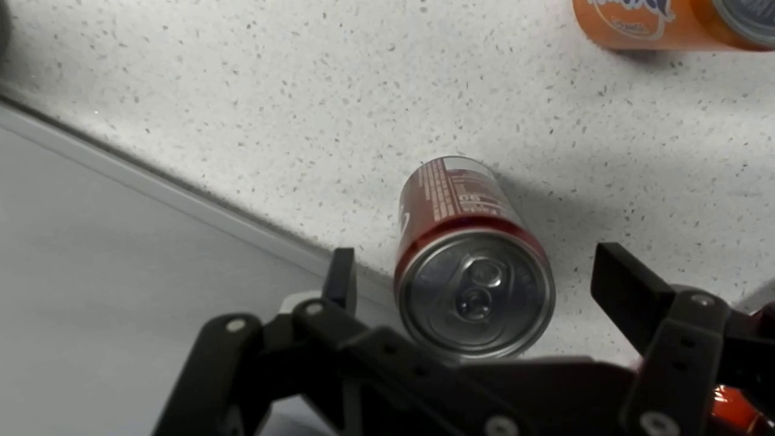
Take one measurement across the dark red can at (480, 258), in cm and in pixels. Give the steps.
Real span ≈ 4.9 cm
Edges: (397, 252), (549, 263)
Apparent span = √((549 - 397)² + (263 - 252)²) = 152 px
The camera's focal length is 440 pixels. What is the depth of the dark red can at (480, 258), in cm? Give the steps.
Distance = focal length × real span / apparent span = 440 × 4.9 / 152 = 14.2 cm
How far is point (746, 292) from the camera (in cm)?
25.8
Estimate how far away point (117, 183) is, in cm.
24.9
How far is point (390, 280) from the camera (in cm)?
26.5
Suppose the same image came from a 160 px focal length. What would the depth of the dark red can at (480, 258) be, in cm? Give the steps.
Distance = focal length × real span / apparent span = 160 × 4.9 / 152 = 5.2 cm
